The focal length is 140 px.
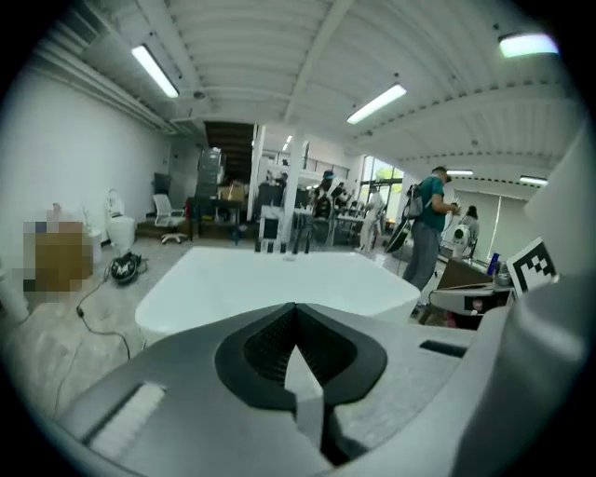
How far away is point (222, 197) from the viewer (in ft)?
8.96

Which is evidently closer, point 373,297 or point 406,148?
point 373,297

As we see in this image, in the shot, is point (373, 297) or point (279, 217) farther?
point (279, 217)

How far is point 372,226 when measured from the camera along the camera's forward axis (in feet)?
10.42

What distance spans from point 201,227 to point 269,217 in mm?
1614

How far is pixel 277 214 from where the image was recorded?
276.2 cm

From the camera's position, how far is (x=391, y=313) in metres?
0.59

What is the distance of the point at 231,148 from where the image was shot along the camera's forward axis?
3.40m

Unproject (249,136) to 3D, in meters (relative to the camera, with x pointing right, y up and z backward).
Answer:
(-1.284, 2.677, -3.181)

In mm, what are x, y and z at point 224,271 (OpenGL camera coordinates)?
(-411, -200, -735)

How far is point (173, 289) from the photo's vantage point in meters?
0.48

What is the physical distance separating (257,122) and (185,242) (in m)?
2.95

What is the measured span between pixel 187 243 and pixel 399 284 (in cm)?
315.7

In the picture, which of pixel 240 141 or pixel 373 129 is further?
pixel 240 141

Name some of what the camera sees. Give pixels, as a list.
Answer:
- bathtub (279, 283)

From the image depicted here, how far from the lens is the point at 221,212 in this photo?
2882 mm

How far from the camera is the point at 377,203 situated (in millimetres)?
2867

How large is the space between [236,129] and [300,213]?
2759mm
